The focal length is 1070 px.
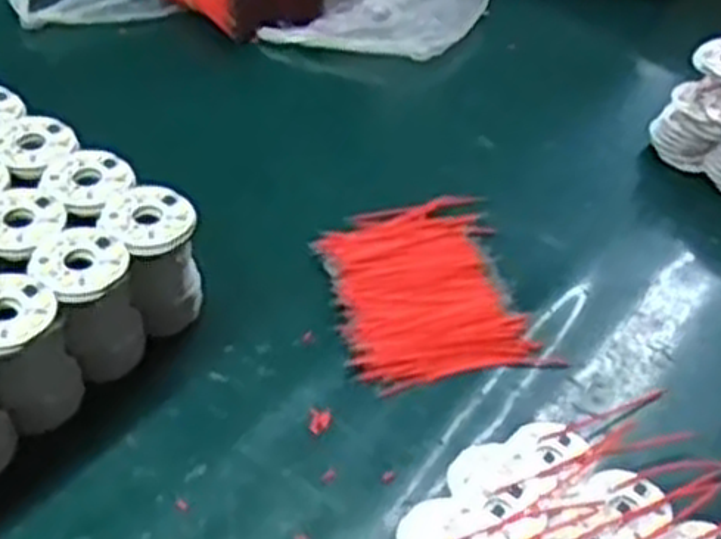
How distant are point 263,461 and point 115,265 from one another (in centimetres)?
8.7

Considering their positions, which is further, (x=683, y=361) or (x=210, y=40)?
(x=210, y=40)

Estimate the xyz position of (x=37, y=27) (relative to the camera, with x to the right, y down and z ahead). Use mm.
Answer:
(-169, -127, 556)

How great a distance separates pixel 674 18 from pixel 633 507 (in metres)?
0.34

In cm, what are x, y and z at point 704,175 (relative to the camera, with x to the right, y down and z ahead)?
(16.4, -4.5, 50.9)

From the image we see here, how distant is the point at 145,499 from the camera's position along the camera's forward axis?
0.37 meters

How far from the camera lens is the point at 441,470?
0.39 meters

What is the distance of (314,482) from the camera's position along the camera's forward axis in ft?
1.24

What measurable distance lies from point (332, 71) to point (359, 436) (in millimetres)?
239

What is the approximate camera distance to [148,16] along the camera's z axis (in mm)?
581

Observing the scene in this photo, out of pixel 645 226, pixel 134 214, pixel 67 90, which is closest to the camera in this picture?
pixel 134 214

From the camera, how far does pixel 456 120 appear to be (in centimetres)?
53.5

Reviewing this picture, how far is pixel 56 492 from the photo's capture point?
0.37 m

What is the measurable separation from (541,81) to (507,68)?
20 millimetres

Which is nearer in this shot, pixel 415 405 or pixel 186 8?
pixel 415 405

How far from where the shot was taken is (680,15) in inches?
23.86

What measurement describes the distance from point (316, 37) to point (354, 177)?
10.4cm

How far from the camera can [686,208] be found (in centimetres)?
50.6

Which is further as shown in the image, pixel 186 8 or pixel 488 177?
pixel 186 8

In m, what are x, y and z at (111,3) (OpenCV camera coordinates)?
(-0.134, -0.144, 0.573)

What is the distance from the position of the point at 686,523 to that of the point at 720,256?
15.5 cm

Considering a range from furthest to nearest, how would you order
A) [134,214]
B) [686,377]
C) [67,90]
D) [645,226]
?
1. [67,90]
2. [645,226]
3. [686,377]
4. [134,214]

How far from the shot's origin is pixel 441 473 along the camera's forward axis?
0.38 metres
